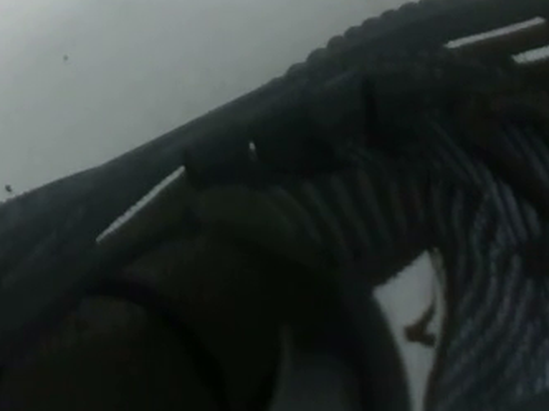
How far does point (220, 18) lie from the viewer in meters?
0.25

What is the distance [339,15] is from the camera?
0.25m

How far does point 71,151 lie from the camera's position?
0.787 feet

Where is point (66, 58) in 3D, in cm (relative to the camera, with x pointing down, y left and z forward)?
(-3.6, 5.1, 24.1)

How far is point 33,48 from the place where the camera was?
0.787ft

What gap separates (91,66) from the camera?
0.24 metres

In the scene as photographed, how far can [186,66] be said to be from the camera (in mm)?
244

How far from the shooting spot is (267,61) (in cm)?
24.7

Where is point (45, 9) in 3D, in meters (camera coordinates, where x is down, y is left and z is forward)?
(-0.049, 0.056, 0.240)

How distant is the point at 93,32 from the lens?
0.24 meters

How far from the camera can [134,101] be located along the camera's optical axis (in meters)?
0.24
